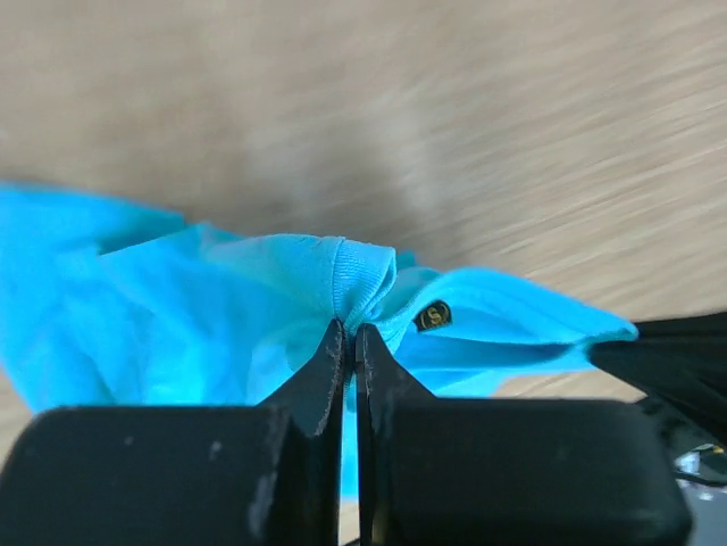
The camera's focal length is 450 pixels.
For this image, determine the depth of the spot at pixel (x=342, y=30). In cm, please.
about 30 centimetres
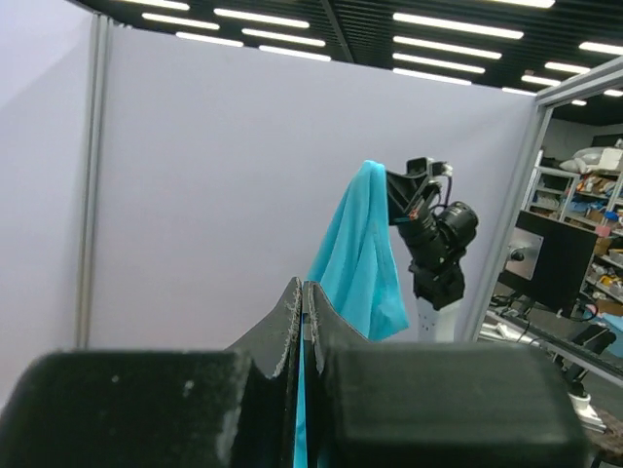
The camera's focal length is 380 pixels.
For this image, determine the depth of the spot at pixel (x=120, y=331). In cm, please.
about 110 centimetres
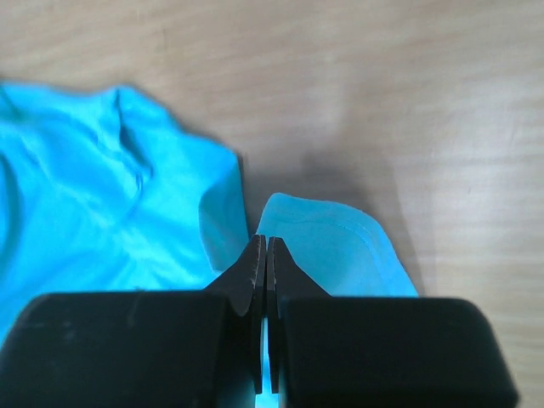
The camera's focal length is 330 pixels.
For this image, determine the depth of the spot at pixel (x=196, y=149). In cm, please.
about 27 centimetres
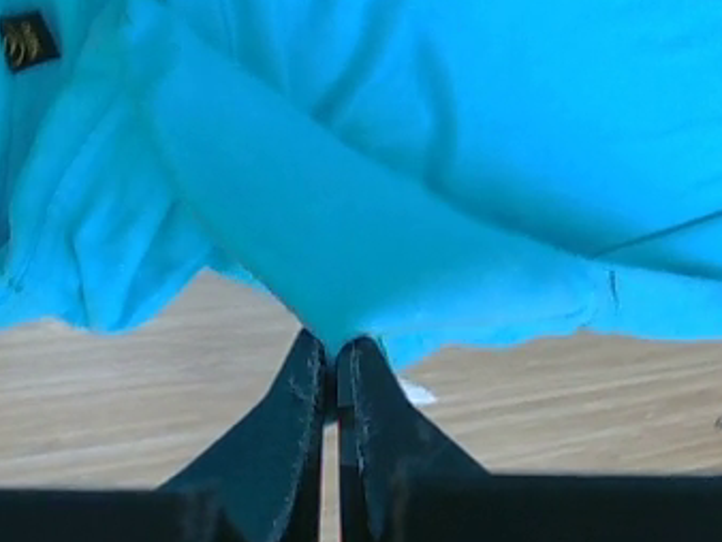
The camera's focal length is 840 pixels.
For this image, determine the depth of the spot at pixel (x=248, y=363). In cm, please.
about 32 centimetres
